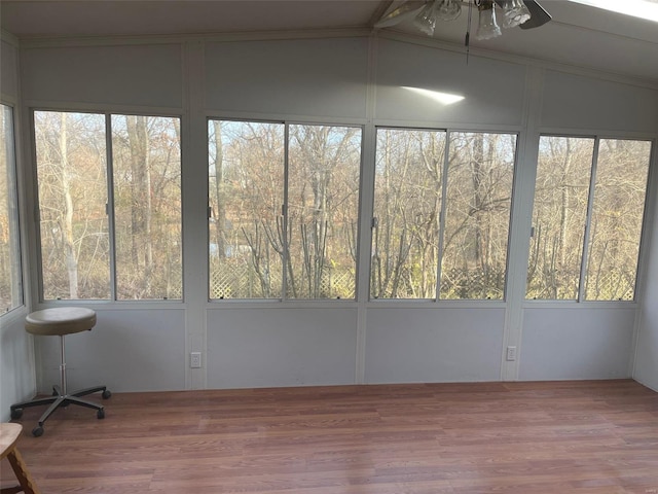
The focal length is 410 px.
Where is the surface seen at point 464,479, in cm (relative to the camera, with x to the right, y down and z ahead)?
(76, 130, 228)

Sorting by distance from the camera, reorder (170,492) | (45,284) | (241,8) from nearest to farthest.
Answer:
1. (170,492)
2. (241,8)
3. (45,284)

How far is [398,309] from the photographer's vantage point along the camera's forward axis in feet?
11.0

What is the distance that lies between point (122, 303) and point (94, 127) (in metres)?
1.32

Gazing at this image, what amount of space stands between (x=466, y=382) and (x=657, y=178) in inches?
94.4

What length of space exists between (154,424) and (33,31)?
9.04 feet

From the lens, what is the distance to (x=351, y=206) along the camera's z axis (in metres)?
3.25

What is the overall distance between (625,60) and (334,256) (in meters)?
2.64

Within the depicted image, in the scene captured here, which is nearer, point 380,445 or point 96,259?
point 380,445

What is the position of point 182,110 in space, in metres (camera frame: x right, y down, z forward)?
(-1.08, -1.00, 2.99)

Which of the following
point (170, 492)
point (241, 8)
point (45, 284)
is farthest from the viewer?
point (45, 284)

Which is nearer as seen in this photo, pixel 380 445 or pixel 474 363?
pixel 380 445

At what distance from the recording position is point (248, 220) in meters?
3.18

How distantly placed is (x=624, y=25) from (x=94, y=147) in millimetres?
3661

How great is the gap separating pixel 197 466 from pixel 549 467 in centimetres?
206

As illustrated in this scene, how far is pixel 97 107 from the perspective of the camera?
292cm

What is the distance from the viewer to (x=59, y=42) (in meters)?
2.82

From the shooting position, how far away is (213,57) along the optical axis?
2969 mm

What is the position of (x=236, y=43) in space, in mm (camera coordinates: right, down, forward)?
(-675, -1490, 2975)

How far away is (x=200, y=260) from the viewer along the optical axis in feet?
10.3

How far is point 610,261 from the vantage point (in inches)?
141

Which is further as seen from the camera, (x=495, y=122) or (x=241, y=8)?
(x=495, y=122)

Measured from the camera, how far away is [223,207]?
3137 mm
